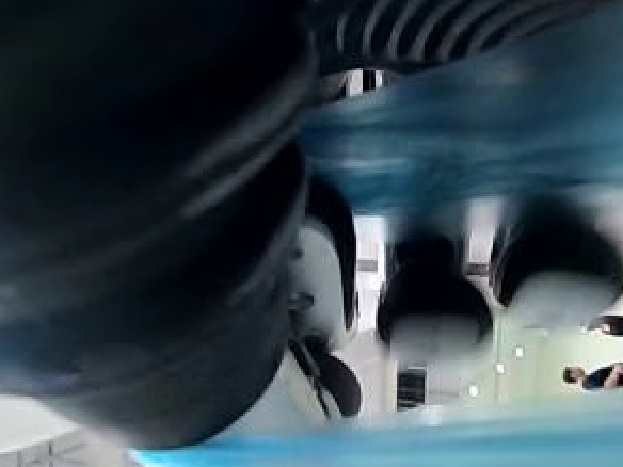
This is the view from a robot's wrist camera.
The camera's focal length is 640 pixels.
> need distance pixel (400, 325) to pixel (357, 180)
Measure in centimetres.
3.0
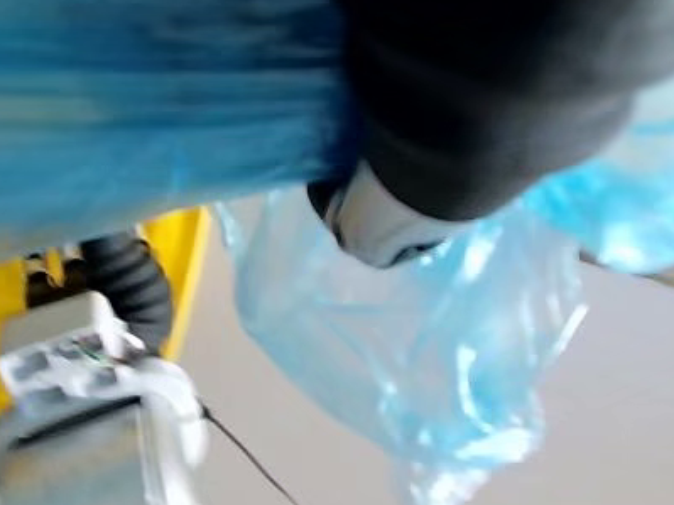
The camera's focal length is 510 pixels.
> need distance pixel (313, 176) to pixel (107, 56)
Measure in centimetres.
3.9
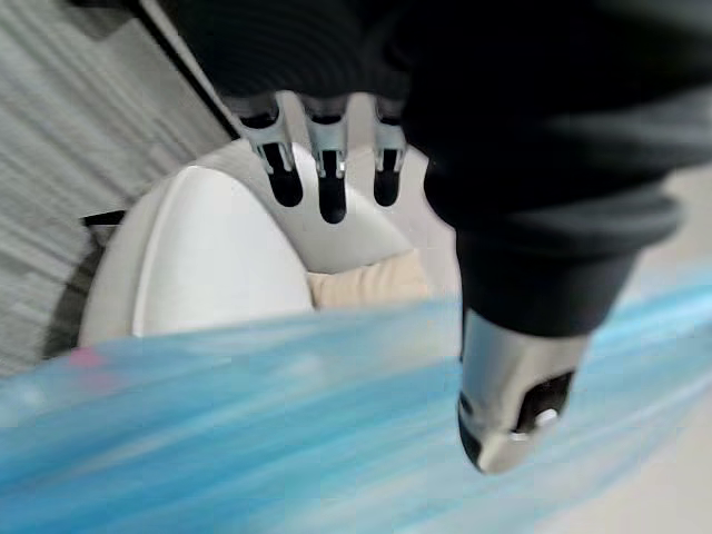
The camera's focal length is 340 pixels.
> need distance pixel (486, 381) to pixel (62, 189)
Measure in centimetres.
97.7
